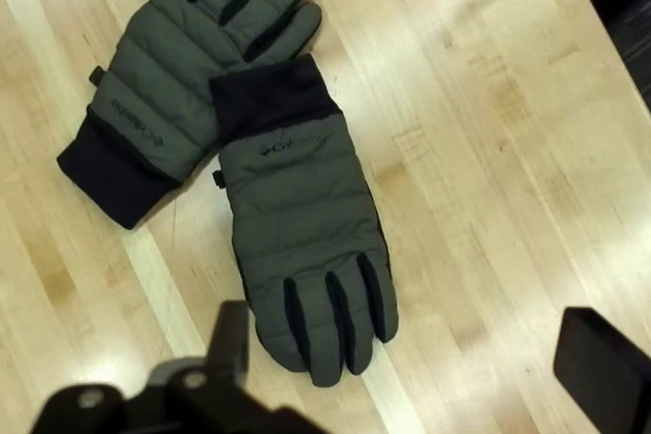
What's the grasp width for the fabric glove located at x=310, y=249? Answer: 10.9 cm
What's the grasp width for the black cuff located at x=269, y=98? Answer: 4.7 cm
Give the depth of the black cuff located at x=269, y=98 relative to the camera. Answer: 43.3 cm
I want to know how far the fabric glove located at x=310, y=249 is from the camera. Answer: 41.4 cm
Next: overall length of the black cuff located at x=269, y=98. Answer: 8.7 cm
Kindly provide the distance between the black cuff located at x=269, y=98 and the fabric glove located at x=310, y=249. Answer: 12.1 cm
